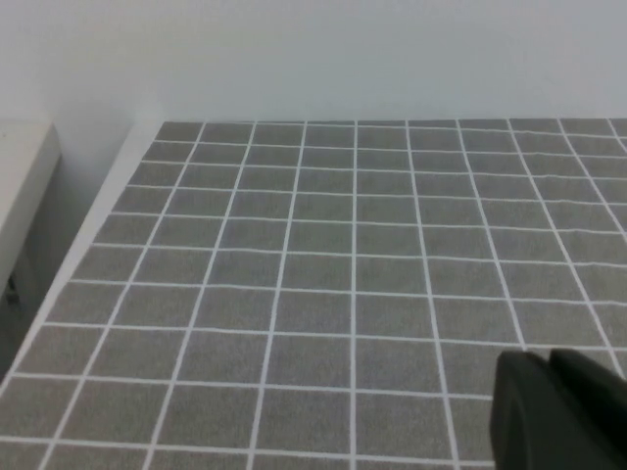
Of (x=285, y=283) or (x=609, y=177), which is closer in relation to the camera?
(x=285, y=283)

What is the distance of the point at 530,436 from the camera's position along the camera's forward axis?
0.264 ft

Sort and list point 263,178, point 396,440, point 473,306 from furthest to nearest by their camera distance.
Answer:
1. point 263,178
2. point 473,306
3. point 396,440

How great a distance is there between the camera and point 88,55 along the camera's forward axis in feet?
1.756

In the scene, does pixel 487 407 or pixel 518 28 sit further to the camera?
pixel 518 28

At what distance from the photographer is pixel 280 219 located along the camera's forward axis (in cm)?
45.2

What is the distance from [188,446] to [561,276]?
26.5 centimetres

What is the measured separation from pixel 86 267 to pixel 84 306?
1.56 inches

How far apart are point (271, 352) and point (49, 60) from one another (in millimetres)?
366

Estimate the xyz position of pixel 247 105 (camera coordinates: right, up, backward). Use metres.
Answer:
(-0.060, 0.131, -0.567)

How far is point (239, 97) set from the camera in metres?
0.561

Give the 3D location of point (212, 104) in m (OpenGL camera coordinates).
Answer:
(-0.093, 0.132, -0.566)

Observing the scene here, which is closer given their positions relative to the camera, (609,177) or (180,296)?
(180,296)

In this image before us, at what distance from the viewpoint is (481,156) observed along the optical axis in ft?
1.742

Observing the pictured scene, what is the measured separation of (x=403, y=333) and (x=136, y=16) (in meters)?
0.358

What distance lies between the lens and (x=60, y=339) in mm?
354

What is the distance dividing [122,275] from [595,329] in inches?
11.92

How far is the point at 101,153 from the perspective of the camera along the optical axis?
0.598 m

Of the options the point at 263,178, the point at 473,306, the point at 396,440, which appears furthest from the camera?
the point at 263,178

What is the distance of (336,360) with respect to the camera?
1.123 feet

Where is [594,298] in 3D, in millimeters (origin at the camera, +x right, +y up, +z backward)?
(183, -36, -385)

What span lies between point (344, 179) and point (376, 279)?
12.9 cm

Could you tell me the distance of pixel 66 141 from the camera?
1.936 ft
